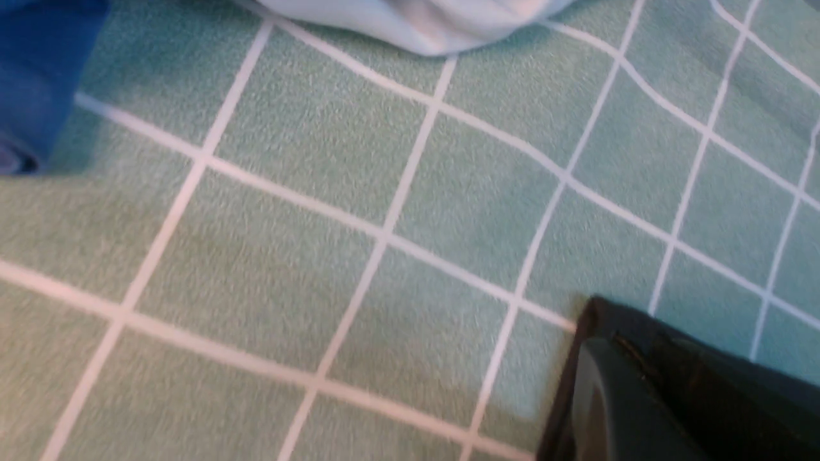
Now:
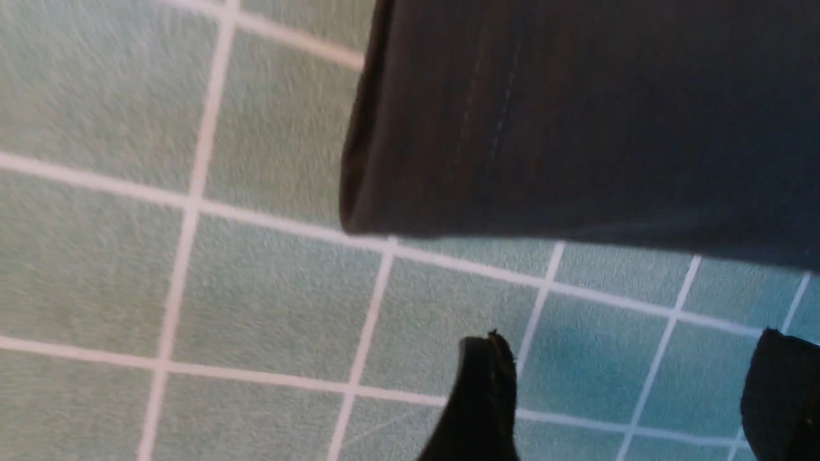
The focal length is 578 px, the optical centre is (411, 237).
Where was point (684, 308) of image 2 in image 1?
out of view
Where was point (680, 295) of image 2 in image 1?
out of view
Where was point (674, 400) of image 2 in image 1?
out of view
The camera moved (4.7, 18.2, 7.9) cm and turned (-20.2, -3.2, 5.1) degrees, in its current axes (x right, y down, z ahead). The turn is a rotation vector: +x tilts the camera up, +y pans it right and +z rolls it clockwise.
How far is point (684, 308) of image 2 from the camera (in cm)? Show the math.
Match in image 1: out of view, so can't triangulate
Depth by eye ≈ 18.1 cm
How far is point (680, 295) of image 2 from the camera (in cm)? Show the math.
Match in image 1: out of view, so can't triangulate
Depth by eye ≈ 18.0 cm
